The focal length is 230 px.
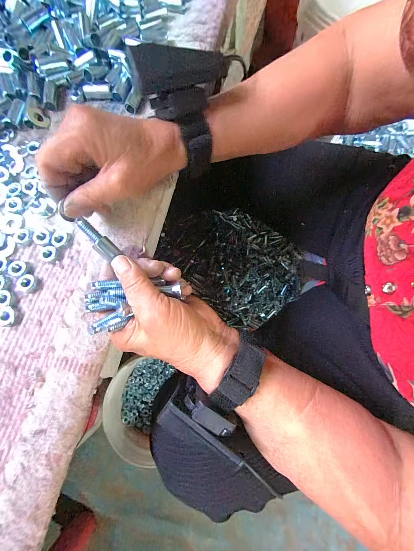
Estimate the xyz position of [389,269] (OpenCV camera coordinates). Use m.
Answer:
(0.188, -0.006, 0.233)

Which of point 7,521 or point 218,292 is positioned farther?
point 218,292

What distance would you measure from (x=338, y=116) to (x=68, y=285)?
12.05 inches

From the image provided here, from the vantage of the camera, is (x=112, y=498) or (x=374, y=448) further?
(x=112, y=498)

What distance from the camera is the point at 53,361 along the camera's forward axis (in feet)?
0.618

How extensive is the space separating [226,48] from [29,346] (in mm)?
683

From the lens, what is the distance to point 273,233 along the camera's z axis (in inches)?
28.34

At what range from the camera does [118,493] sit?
0.581 meters

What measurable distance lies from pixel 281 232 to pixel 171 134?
594 millimetres

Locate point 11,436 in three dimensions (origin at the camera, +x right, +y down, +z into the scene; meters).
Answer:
(-0.153, 0.126, 0.176)

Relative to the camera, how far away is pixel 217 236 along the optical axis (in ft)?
2.117

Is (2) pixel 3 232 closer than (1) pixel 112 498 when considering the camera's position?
Yes

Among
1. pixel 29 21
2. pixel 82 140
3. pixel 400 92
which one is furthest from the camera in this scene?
pixel 29 21

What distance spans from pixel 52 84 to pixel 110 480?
0.830m

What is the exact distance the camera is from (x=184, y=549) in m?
0.582

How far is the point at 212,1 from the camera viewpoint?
0.309 meters

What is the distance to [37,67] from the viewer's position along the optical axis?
0.264 metres

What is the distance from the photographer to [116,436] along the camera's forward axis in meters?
0.485

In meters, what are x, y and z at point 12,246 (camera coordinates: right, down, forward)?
(-0.197, -0.029, 0.228)

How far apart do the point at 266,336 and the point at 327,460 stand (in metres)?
0.158

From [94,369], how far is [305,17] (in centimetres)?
89.1

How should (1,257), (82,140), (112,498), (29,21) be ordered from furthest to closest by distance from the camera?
(112,498) → (29,21) → (1,257) → (82,140)

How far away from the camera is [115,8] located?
0.964 ft
